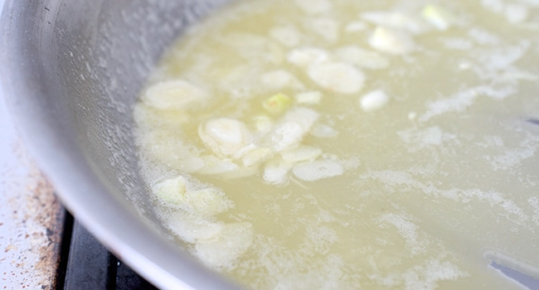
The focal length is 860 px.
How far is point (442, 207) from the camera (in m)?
0.206
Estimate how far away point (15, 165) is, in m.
0.215
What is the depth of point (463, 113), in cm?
23.2
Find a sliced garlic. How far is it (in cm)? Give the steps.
Location: (173, 95)
Edges: (141, 98), (207, 94)
Apparent size = √((207 − 141)² + (98 − 94)²) = 66 px
True size ≈ 1.8 cm
Distance from the camera = focal length × true size / apparent size = 860 × 1.8 / 66 = 23.5 cm
